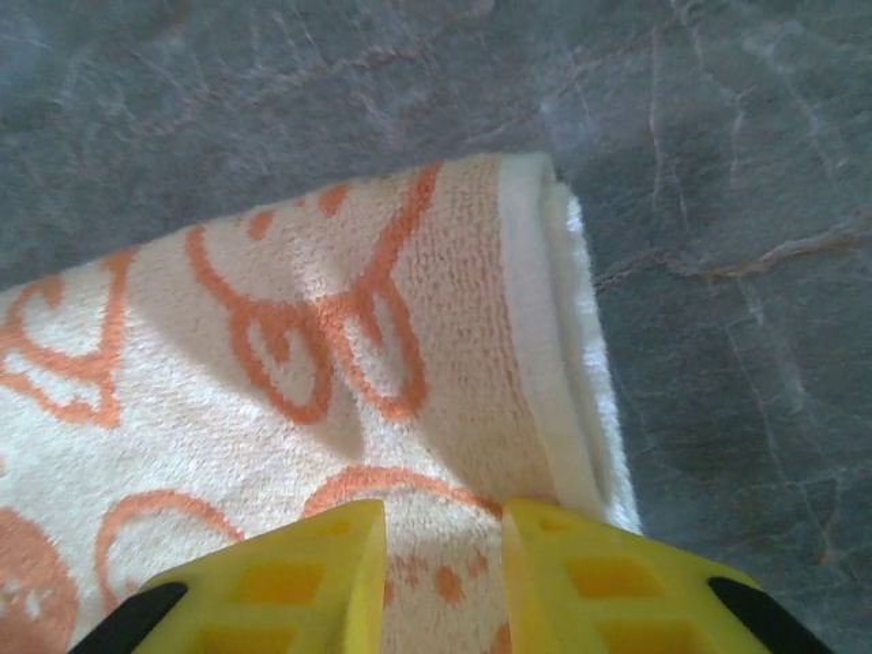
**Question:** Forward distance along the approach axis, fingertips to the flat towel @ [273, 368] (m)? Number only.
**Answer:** 0.025

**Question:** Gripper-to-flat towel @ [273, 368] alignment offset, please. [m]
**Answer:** 0.035 left and 0.016 up

